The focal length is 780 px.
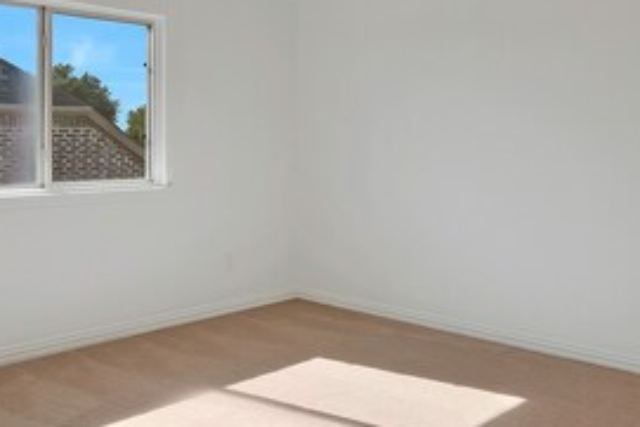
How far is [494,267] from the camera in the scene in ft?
14.6

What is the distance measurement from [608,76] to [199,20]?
7.94 ft

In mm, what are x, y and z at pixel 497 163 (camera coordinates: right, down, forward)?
(980, -287, 4372)

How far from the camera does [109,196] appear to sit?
172 inches

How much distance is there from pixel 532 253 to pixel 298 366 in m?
1.40

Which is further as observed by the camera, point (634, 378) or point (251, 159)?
point (251, 159)

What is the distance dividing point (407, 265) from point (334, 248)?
23.8 inches

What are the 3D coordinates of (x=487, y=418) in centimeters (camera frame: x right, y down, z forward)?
(68, 83, 334)

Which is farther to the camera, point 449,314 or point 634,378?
point 449,314

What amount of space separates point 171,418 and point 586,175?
7.71 feet

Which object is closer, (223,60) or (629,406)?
(629,406)

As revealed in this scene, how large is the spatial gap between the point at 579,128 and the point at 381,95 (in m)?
1.32

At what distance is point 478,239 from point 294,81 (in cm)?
175

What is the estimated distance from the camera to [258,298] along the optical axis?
5.30 metres

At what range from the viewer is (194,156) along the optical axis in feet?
15.9

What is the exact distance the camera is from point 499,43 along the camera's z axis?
4294 millimetres

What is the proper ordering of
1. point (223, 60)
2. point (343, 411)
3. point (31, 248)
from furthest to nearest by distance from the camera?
point (223, 60), point (31, 248), point (343, 411)

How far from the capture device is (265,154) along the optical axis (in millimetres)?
5265

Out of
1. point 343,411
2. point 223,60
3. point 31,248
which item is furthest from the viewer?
point 223,60

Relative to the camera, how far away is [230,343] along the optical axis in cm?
439

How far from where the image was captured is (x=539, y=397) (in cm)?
360

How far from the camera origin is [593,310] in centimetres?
410

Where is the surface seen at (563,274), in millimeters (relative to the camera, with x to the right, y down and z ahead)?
(1265, 306, 4186)
